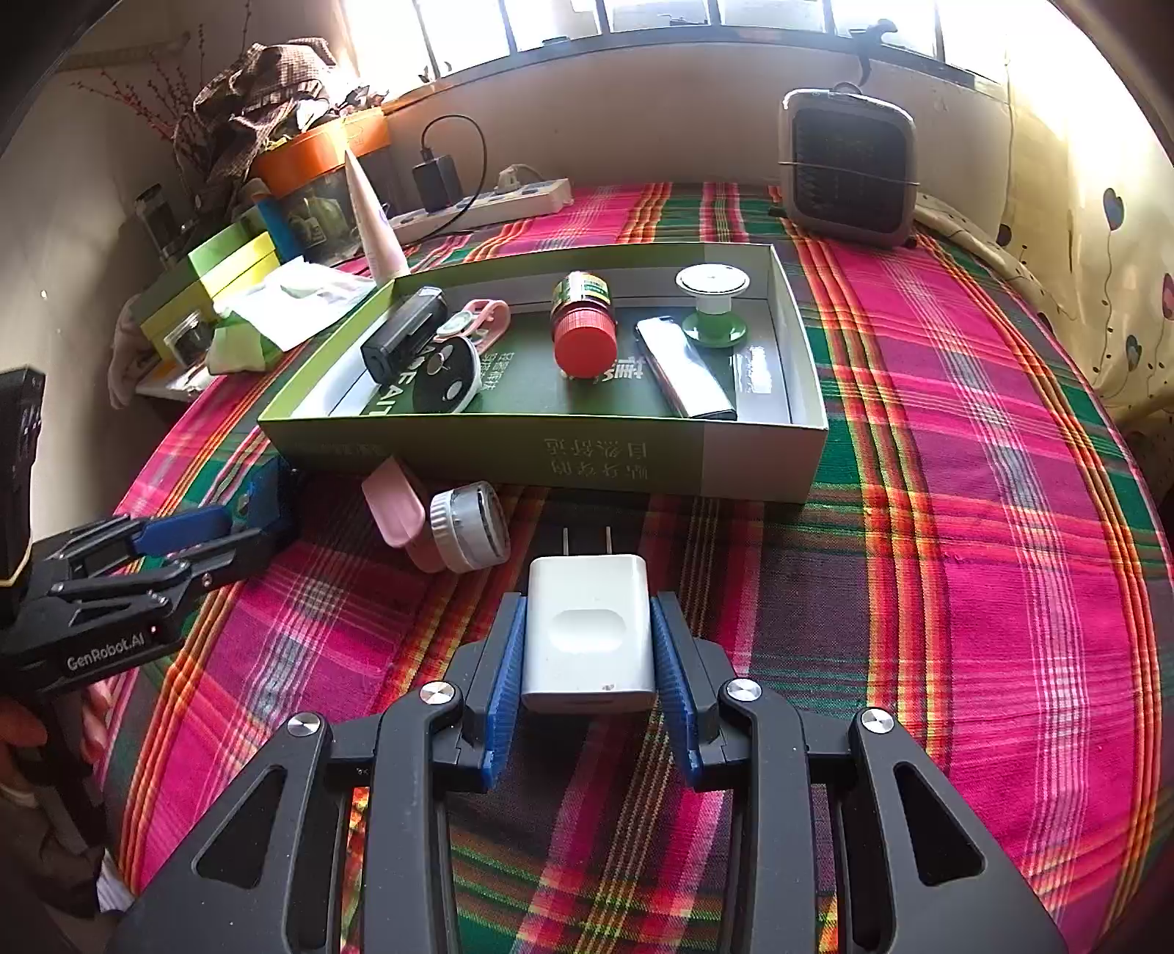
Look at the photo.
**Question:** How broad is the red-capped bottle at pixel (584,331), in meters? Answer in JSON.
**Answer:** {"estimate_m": 0.028}

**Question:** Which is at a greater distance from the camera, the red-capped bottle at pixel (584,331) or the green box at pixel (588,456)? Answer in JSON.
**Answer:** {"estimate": "red-capped bottle"}

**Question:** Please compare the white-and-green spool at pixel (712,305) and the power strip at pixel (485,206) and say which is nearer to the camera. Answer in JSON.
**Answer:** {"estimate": "white-and-green spool"}

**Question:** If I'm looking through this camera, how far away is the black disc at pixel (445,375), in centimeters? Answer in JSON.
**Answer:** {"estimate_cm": 19.2}

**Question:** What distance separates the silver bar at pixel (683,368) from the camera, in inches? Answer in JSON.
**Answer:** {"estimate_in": 7.0}

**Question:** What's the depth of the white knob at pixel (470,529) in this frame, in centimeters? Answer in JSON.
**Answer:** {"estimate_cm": 13.0}

